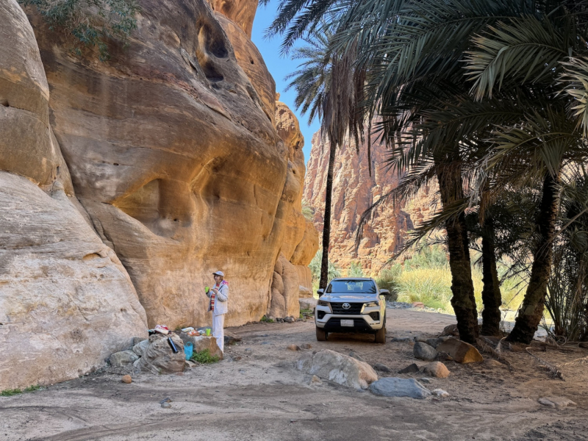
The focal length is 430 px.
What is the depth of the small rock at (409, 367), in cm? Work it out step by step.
Endpoints: (398, 371), (419, 369)
Physical size ~ 37.5 cm
Size in the image = sqrt((419 - 398)**2 + (371 - 369)**2) = 21 px
Depth = focal length * physical size / size in the image = 430 * 37.5 / 21 = 767.9 cm
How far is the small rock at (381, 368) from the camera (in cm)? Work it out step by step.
Endpoints: (371, 366), (391, 370)
Physical size ~ 35.0 cm
Size in the image = sqrt((391 - 371)**2 + (370 - 366)**2) = 20 px
Depth = focal length * physical size / size in the image = 430 * 35.0 / 20 = 752.5 cm
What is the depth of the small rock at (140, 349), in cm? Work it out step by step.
Endpoints: (148, 339), (135, 353)
Physical size ~ 30.2 cm
Size in the image = sqrt((148 - 135)**2 + (353 - 339)**2) = 19 px
Depth = focal length * physical size / size in the image = 430 * 30.2 / 19 = 683.5 cm
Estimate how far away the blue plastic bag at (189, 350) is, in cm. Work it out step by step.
Endpoints: (188, 341), (188, 360)
Physical size ~ 33.0 cm
Size in the image = 360 - 341 = 19 px
Depth = focal length * physical size / size in the image = 430 * 33.0 / 19 = 746.8 cm
